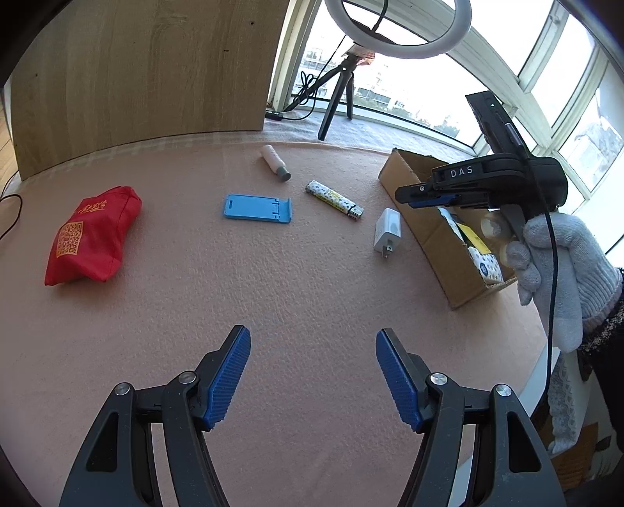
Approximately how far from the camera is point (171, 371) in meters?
0.16

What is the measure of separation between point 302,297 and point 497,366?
295 millimetres

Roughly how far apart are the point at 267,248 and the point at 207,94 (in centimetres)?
29.7

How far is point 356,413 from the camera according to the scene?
18.0cm

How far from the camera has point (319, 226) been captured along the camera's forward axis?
0.940ft

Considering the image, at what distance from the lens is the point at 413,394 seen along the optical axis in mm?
66

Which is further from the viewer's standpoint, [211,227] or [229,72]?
[229,72]

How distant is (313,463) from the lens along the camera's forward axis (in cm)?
14.7

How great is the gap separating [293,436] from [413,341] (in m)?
0.16

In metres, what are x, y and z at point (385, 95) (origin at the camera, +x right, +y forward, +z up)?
(0.211, 0.550, 0.498)

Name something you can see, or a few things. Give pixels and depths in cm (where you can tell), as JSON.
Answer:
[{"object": "white charger", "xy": [387, 230], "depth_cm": 26.6}, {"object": "patterned lighter", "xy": [335, 200], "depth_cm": 30.6}, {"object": "cardboard box", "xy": [434, 243], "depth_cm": 29.2}, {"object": "small pink bottle", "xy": [275, 162], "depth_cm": 30.9}, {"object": "blue phone stand", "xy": [257, 207], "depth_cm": 26.9}, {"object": "ring light", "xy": [397, 27]}]

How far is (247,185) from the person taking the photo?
0.960ft

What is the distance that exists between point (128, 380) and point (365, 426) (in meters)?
0.21

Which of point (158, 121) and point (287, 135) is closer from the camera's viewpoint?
point (158, 121)

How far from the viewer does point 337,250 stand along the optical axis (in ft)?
0.89

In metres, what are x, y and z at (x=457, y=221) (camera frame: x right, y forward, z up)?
(0.265, 0.381, 0.083)

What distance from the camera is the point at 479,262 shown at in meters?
0.29

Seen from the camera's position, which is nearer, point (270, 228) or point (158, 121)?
point (270, 228)
